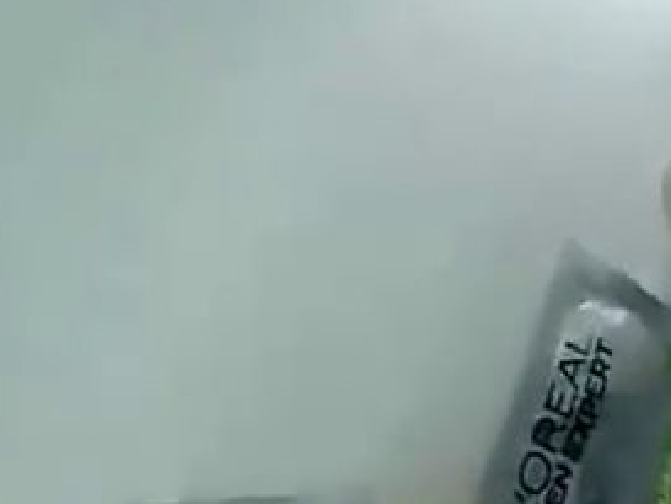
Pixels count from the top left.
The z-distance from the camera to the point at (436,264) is 16cm.
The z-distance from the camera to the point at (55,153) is 16cm.
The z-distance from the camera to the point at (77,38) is 18cm.
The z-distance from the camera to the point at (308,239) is 15cm.
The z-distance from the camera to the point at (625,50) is 23cm.
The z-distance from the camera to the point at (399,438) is 14cm.
